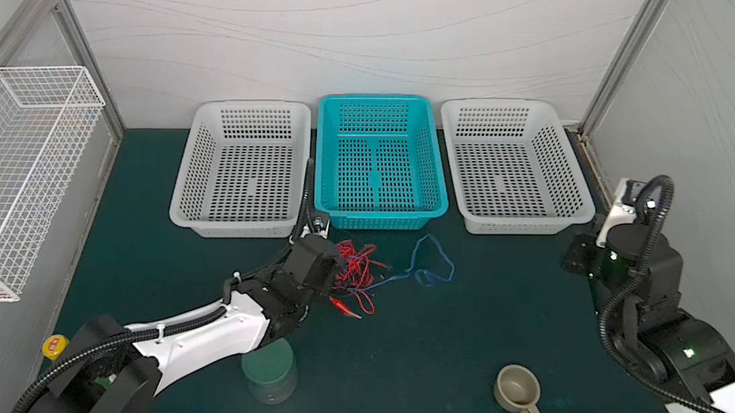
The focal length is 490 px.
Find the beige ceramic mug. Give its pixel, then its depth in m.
(518, 387), 0.841 m
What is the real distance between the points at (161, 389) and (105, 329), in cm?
8.0
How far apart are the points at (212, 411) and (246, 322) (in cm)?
35.5
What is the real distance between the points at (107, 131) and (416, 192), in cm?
78.6
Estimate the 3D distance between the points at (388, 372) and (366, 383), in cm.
4.5
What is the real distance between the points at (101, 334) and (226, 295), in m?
0.161
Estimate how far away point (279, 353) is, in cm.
77.2
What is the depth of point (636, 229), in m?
0.528
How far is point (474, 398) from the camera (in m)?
0.829
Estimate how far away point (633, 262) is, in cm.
50.0
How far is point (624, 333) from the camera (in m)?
0.513
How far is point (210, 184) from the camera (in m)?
1.121
